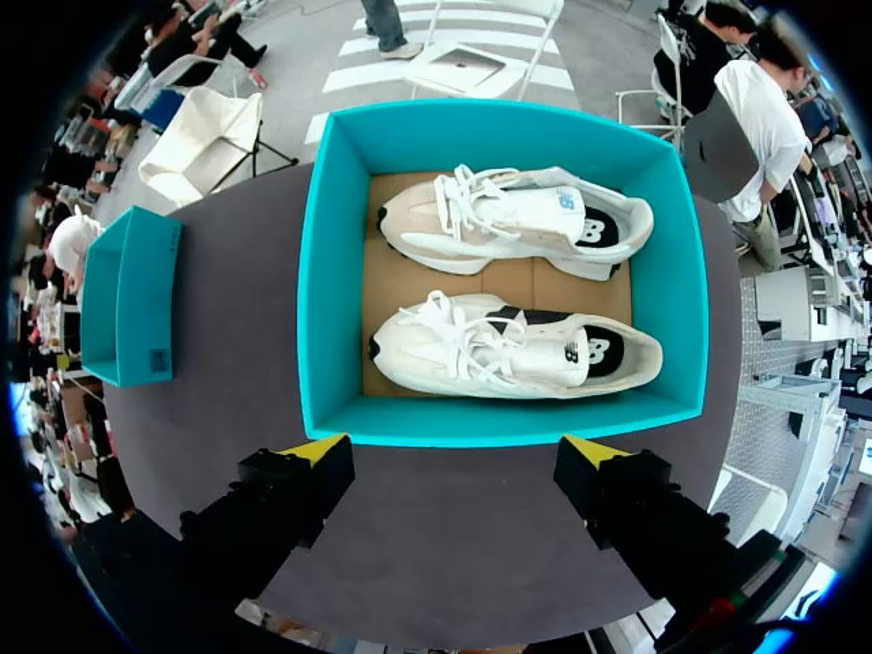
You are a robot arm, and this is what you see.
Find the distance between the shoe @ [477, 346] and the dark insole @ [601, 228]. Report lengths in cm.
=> ~20.3 cm
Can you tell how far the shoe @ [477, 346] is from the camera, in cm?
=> ~25.3 cm
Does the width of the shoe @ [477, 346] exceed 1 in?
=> yes
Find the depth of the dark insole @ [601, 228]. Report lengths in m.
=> ~0.285 m
